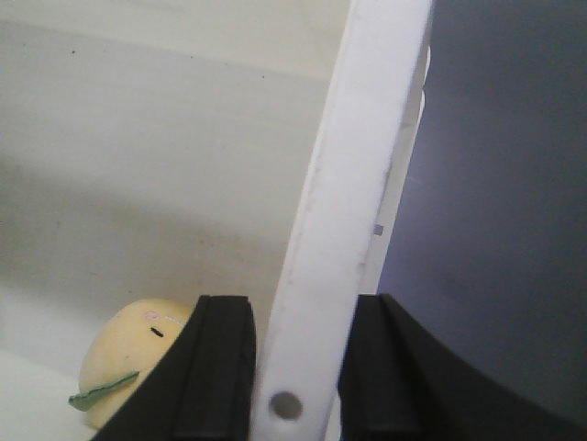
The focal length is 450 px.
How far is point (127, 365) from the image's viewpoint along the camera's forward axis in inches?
9.86

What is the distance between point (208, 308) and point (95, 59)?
33.1 centimetres

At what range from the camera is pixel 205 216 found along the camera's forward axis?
1.087ft

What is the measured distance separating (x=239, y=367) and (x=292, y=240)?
0.080ft

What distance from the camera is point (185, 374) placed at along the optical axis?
0.258ft

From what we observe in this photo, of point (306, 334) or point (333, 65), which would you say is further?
point (333, 65)

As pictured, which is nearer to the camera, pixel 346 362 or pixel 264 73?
pixel 346 362

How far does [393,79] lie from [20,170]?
377 millimetres

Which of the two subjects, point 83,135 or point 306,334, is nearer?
point 306,334

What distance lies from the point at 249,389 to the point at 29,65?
0.393 metres

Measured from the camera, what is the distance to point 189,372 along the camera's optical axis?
0.079m

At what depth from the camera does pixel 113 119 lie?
35.7cm

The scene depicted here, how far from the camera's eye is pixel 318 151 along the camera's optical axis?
0.084m

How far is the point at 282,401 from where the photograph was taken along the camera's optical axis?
78mm

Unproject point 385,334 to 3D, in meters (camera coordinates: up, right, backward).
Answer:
(-0.027, 0.019, -0.093)

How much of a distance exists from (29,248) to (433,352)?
370mm

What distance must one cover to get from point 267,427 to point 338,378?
16 mm

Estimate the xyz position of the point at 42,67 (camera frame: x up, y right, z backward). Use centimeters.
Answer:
(11.3, -20.6, -37.6)

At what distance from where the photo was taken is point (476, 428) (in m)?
0.061

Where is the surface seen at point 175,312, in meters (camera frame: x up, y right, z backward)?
(-0.067, -0.074, -0.286)

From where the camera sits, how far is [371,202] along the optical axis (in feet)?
0.268
